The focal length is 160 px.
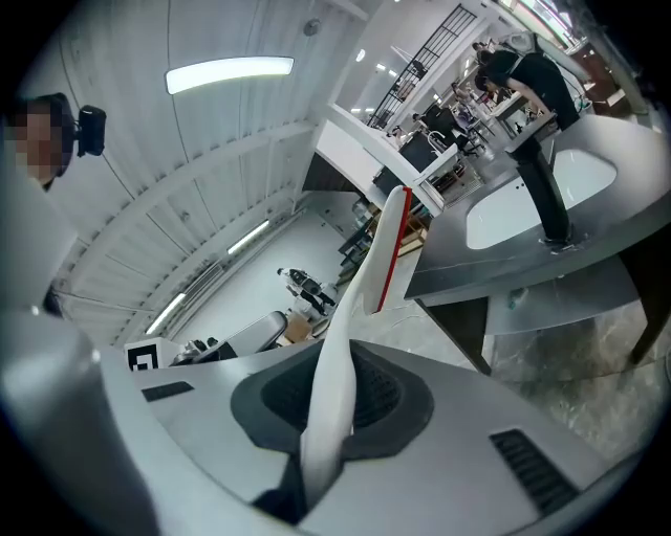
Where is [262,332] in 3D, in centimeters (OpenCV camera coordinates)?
(-8.0, 7.4, 15.5)

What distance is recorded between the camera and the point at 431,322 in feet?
3.869

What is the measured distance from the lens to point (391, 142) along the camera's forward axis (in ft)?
12.448

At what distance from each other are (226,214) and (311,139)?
6.966 ft

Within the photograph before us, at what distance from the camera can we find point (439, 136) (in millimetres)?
1891

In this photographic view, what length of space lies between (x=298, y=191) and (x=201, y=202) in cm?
247.3

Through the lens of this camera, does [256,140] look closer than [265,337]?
No

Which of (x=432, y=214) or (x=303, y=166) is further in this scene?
(x=303, y=166)

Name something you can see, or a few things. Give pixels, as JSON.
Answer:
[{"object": "blade", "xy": [390, 249]}, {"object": "smooth flat handle", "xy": [334, 410]}]

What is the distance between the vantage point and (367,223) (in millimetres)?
2940

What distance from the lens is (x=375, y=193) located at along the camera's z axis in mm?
3014

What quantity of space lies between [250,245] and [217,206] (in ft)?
7.064

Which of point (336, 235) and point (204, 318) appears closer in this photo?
point (204, 318)

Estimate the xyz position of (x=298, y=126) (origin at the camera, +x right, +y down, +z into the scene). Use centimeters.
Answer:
(-64.7, -229.1, 211.5)

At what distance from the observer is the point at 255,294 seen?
409.2cm

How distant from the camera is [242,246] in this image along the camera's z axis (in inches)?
162.20

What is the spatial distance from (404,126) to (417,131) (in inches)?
217.41

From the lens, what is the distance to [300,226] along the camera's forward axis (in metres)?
5.100
